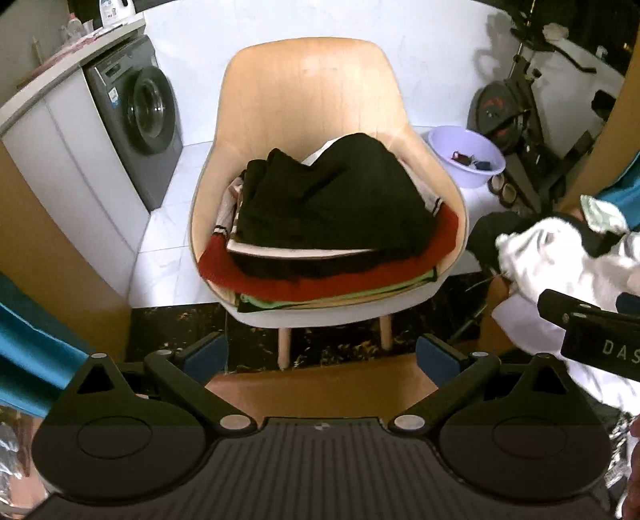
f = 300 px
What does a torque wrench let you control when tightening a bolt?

How much turning force is applied

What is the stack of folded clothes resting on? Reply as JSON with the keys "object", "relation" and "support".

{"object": "stack of folded clothes", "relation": "on", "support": "chair"}

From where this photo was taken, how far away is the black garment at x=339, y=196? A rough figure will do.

Roughly 531 mm

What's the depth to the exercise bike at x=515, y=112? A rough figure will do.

Roughly 1202 mm

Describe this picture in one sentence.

A black gripper faces a tan chair stacked with folded clothes, with a washing machine to the left and an exercise bike, a purple basin and a loose heap of clothes to the right.

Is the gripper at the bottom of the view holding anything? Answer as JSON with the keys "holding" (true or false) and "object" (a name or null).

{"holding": false, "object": null}

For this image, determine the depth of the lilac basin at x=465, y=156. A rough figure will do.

Roughly 1548 mm

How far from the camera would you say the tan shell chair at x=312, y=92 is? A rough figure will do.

Roughly 603 mm

